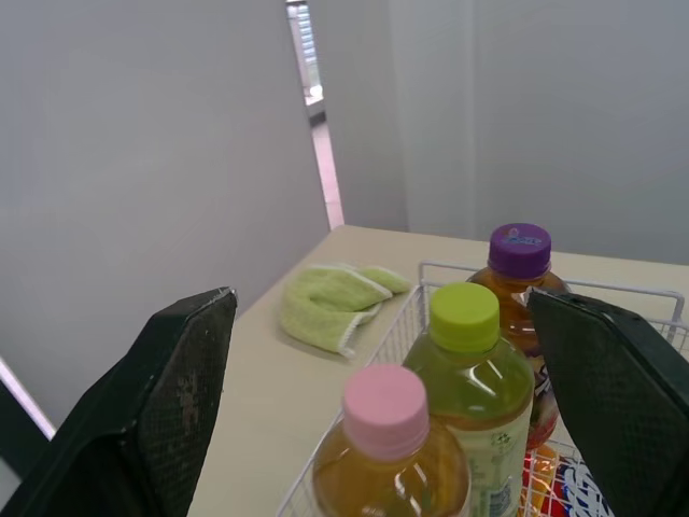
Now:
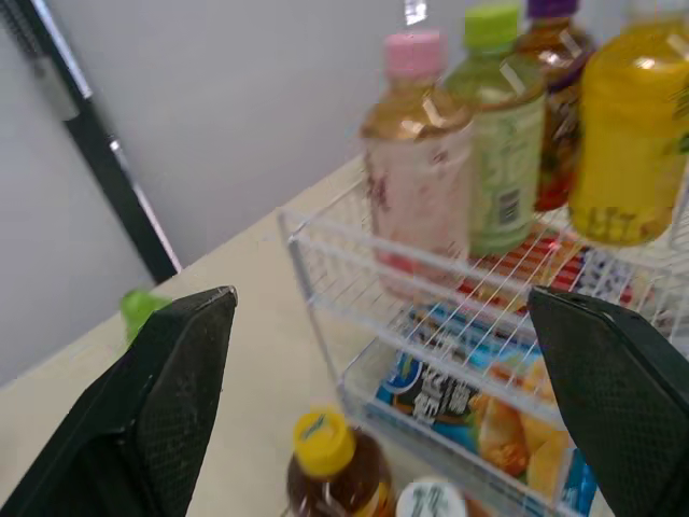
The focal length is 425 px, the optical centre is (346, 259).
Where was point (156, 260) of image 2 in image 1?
[30, 451]
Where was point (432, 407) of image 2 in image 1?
out of view
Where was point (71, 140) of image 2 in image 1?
out of view
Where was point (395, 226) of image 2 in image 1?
out of view
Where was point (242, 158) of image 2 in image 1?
[143, 305]
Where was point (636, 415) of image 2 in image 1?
on the gripper
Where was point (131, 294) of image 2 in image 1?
out of view
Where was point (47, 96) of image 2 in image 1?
out of view
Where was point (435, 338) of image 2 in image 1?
out of view
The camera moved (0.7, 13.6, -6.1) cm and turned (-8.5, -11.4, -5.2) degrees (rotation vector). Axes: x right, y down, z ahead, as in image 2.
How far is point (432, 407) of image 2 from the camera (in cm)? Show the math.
Match in image 1: out of view, so can't triangulate
Depth by eye ≈ 31.2 cm
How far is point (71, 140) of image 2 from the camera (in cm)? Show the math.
Match in image 1: out of view, so can't triangulate
Depth by eye ≈ 59.7 cm
